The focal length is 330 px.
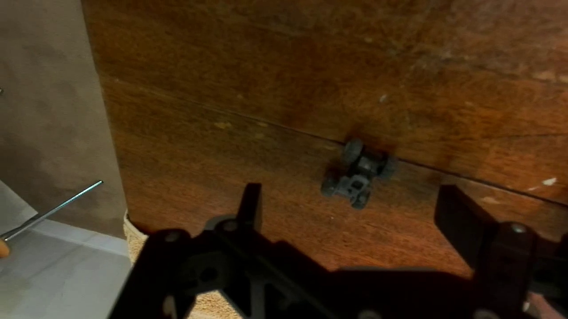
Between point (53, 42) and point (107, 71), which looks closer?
point (107, 71)

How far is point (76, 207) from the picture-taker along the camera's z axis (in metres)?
1.689

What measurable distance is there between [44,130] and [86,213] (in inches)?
20.46

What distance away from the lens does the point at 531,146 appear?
5.67 inches

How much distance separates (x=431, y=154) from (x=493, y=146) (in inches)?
1.02

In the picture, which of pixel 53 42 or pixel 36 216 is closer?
pixel 53 42

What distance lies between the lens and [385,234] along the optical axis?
0.199 metres

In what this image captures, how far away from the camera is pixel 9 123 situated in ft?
4.597

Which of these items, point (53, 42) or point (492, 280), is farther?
point (53, 42)

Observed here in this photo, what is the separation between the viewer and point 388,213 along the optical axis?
18.7 centimetres

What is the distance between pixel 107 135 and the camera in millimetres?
1313

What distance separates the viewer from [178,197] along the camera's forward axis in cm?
22.4

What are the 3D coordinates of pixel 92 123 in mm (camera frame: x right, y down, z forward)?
(-772, -148, 1295)

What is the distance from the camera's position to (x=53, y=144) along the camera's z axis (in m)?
1.419

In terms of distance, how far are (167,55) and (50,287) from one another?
1.987 meters

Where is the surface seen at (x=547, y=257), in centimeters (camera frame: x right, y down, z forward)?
(8.8, 3.3, 11.0)

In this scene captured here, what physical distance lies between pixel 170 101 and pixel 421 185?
0.141 meters
